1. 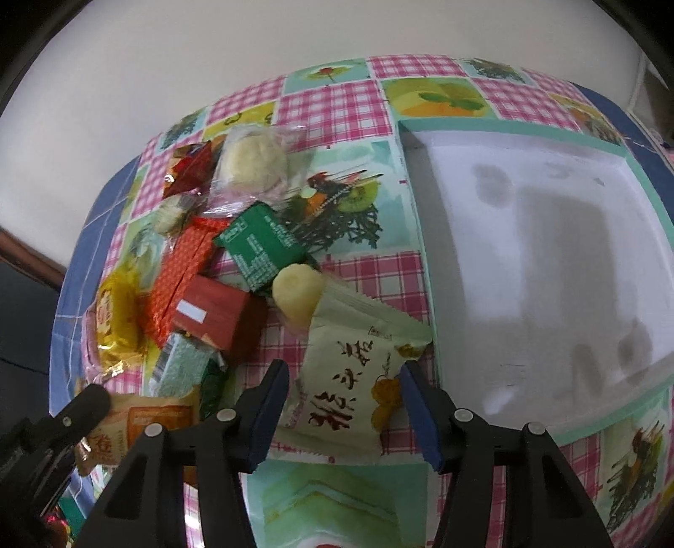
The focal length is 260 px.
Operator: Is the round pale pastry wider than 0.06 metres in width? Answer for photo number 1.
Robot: no
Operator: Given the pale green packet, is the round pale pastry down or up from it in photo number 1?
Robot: up
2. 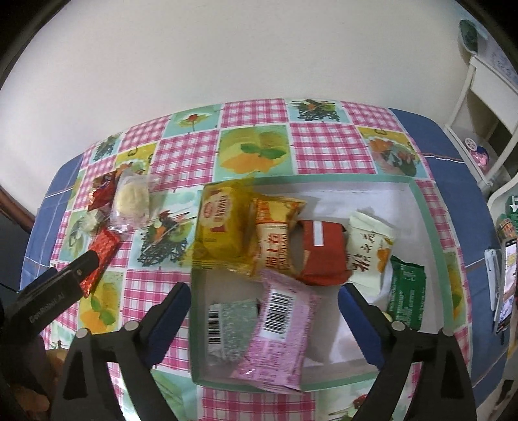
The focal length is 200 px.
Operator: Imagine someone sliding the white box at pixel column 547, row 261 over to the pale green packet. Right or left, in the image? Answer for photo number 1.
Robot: left
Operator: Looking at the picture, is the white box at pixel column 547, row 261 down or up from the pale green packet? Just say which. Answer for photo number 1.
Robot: up
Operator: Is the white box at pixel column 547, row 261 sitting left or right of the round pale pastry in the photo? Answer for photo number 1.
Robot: right
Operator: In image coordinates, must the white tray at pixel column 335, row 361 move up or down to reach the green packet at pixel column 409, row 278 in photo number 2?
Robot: up
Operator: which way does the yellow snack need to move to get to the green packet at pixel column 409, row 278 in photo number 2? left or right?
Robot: right
